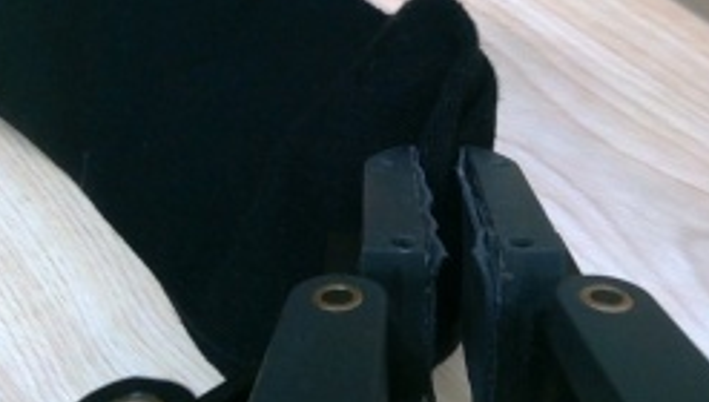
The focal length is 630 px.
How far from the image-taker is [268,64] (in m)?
0.149

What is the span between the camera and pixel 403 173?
9.3 centimetres

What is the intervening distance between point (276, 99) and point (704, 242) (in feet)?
0.328

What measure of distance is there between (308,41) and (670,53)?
0.086m

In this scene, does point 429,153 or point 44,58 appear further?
point 44,58

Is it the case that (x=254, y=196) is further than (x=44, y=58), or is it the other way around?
(x=44, y=58)

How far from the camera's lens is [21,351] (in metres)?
0.151

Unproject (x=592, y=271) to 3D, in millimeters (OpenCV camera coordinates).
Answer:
(52, 15, 135)

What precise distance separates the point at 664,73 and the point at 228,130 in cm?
10.3

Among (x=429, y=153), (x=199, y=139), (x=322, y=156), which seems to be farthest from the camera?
(x=199, y=139)

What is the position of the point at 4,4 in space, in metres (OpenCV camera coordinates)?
(-0.092, -0.052, 0.164)

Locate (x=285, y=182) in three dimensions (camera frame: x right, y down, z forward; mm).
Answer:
(-14, -4, 128)

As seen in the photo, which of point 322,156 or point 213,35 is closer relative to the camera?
point 322,156

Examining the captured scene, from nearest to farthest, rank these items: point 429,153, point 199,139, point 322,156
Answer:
1. point 429,153
2. point 322,156
3. point 199,139

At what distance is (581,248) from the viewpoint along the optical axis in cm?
13.6

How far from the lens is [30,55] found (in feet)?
0.529

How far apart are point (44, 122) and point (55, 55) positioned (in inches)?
0.68

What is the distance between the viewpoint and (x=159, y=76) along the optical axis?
6.06 inches

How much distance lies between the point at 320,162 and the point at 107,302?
0.066m

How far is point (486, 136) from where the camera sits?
115 millimetres

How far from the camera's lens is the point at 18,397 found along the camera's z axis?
0.488ft

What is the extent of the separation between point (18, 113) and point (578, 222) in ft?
0.459

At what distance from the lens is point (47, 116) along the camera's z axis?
158 mm
